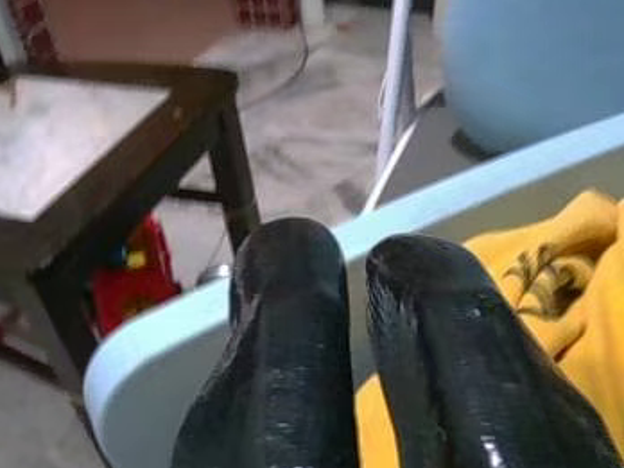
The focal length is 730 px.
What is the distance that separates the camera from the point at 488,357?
0.216 feet

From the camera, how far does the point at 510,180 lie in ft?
1.215

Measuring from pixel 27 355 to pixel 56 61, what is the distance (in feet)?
1.442

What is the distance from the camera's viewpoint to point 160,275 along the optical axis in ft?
3.820

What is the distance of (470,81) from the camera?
2.532ft

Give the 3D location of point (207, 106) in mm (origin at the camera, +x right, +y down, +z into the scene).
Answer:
(-133, -159, 908)

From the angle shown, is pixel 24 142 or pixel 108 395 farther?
pixel 24 142

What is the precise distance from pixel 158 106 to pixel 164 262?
1.175 feet

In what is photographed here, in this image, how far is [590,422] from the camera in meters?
0.063

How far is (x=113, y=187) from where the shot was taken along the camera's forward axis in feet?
2.576

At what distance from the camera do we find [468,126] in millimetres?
796

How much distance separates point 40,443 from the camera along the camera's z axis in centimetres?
107.9

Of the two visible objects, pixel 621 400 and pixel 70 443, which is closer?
pixel 621 400

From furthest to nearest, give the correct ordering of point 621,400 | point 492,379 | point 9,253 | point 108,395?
point 9,253
point 108,395
point 621,400
point 492,379

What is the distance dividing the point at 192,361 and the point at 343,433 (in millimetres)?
263

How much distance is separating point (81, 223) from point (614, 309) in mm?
606

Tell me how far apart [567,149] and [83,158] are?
0.605 m

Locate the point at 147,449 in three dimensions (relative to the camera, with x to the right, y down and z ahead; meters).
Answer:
(-0.074, 0.098, 0.326)

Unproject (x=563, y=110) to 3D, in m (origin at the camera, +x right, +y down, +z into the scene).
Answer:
(0.260, -0.127, 0.738)

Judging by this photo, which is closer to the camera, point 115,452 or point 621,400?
point 621,400

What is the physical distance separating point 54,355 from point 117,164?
0.223 metres

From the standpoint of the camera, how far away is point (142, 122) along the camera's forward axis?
2.917 feet

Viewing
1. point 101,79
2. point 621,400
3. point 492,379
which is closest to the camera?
point 492,379
